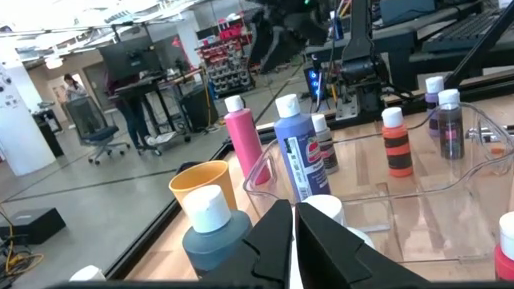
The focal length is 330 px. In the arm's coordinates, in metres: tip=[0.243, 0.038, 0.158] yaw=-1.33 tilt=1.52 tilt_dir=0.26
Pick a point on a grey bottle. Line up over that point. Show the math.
Grey bottle: pixel (212, 237)
Going straight down, the gripper lands: below the picture
Gap right in the picture ≈ -0.066 m
Gap up in the picture ≈ 0.091 m
Picture right, in the arm's axes = (cos(yaw), sin(yaw)) = (cos(-1.33), sin(-1.33)) = (0.238, -0.971)
Picture up, in the arm's axes = (-sin(yaw), cos(yaw)) = (0.971, 0.238)
Move = gap right × picture right + gap up × picture up = -0.066 × (0.238, -0.971) + 0.091 × (0.971, 0.238) = (0.073, 0.086) m
Goal = tip + move = (0.243, 0.038) + (0.073, 0.086) = (0.316, 0.124) m
Distance to move = √(0.073² + 0.086²) = 0.113 m
Lined up already (within 0.02 m)? 0.113 ≥ 0.02, so no
